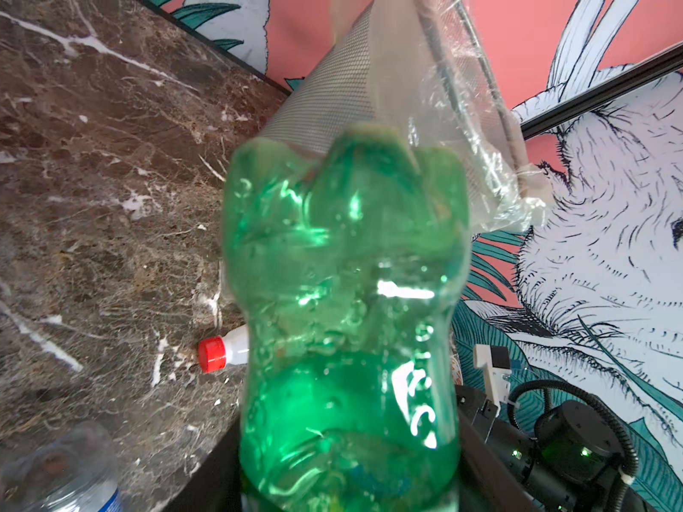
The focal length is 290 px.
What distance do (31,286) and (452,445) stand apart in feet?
1.003

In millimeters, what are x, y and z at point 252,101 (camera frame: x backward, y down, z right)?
(-434, -220, -135)

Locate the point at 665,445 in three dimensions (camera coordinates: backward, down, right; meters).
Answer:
(-0.540, 0.335, 0.614)

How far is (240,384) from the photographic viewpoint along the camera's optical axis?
1.058 ft

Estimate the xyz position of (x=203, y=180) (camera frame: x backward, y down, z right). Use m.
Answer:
(-0.348, -0.086, -0.165)

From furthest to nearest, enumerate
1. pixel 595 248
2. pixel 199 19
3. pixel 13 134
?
pixel 595 248 > pixel 199 19 > pixel 13 134

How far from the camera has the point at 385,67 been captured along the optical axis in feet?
0.674

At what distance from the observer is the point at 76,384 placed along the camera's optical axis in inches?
9.08

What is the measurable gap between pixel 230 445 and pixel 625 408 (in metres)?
0.827

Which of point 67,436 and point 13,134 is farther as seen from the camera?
point 13,134

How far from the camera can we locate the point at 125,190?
0.285 m

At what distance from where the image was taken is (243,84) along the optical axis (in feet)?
1.409

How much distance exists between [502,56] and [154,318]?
694 mm

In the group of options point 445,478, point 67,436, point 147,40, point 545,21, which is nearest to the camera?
point 445,478

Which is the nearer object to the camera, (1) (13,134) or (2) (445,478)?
(2) (445,478)

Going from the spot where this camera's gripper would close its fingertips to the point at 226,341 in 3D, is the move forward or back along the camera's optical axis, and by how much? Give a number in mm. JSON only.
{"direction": "forward", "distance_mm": 196}

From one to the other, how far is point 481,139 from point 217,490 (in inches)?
8.53

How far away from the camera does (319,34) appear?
0.451 m

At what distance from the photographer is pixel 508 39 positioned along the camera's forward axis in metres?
0.506

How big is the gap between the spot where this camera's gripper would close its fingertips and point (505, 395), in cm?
40.9

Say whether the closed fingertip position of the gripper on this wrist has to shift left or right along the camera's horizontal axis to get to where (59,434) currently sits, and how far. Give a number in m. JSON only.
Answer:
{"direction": "left", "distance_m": 0.207}

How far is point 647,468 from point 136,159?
969 mm

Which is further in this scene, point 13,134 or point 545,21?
point 545,21

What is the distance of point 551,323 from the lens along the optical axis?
26.55 inches

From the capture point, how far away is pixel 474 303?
799 mm

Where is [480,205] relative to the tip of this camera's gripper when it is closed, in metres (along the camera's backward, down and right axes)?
(-0.134, -0.087, 0.112)

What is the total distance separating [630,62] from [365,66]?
72.8 cm
